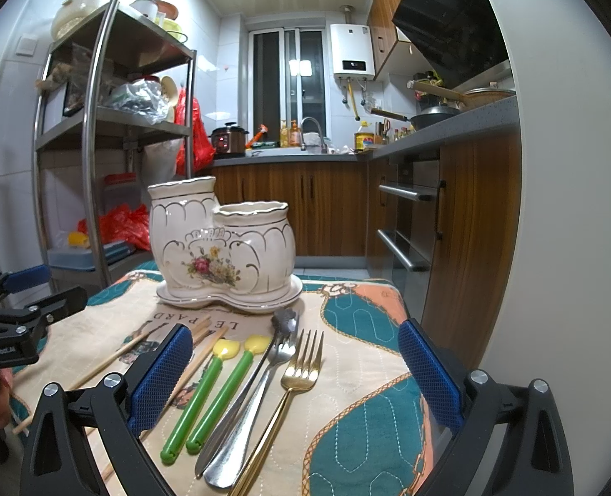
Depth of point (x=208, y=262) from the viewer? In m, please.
0.259 metres

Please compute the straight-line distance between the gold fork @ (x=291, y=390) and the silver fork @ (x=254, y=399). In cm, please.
2.8 centimetres

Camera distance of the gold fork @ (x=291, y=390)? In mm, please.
171 millimetres

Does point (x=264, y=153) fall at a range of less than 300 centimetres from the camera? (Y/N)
Y

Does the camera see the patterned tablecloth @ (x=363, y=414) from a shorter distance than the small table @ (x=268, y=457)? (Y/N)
N

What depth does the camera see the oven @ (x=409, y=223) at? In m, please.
0.858 metres

